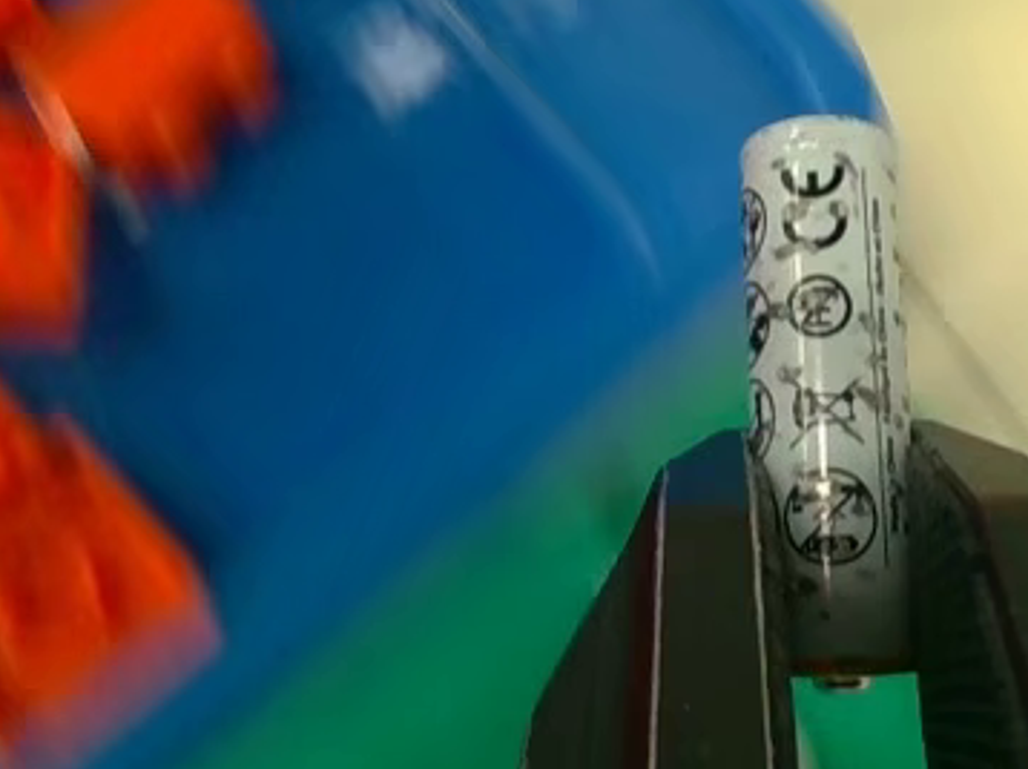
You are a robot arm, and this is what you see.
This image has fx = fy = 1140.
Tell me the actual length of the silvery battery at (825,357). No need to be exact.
2 inches
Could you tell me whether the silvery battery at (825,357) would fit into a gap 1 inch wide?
yes
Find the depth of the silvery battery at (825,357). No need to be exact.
4 inches
